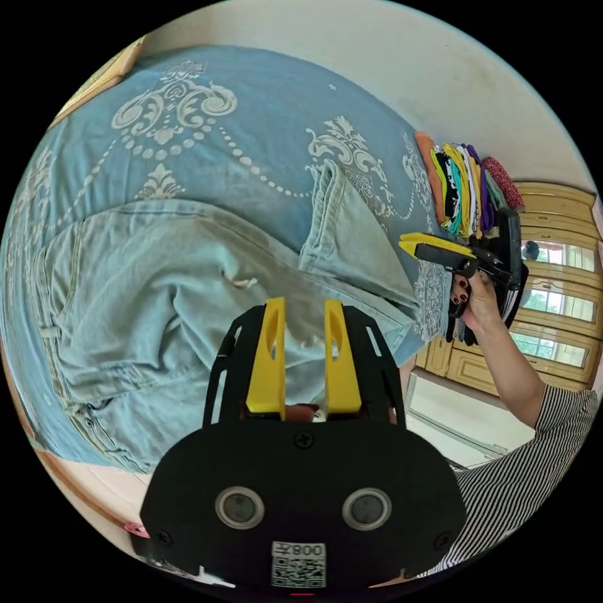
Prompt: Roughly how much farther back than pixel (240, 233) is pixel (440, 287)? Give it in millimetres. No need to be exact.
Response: 313 millimetres

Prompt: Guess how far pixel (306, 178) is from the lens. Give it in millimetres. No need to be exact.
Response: 218 millimetres

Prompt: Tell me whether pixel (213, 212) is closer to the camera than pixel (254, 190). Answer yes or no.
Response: yes

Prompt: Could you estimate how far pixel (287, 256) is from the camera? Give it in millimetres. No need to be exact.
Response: 212 millimetres

